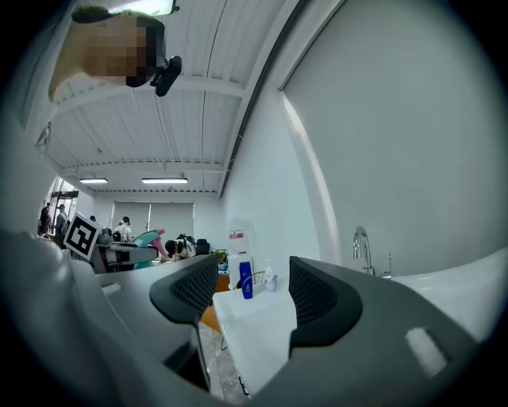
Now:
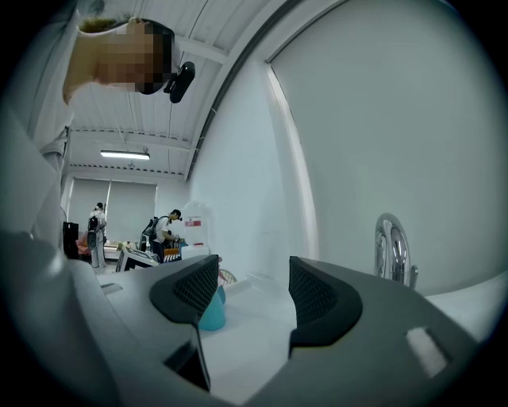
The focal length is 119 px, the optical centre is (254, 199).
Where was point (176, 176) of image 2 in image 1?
[210, 193]
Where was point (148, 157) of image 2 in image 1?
[185, 181]
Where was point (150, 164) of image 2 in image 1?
[187, 185]
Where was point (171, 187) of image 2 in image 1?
[207, 204]
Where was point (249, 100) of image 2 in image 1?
[274, 133]
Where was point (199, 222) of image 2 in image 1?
[242, 235]
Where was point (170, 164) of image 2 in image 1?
[204, 185]
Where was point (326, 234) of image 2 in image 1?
[345, 237]
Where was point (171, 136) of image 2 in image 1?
[204, 161]
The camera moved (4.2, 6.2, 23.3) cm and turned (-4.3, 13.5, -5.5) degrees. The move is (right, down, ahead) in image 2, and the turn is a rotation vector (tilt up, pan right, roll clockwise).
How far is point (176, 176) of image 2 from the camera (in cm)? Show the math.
Same point in image 1: (210, 193)
Lens distortion: too large to triangulate
Depth by eye ≈ 353.3 cm
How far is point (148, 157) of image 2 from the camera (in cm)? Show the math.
Same point in image 1: (185, 181)
Lens distortion: too large to triangulate
Depth by eye ≈ 192.7 cm
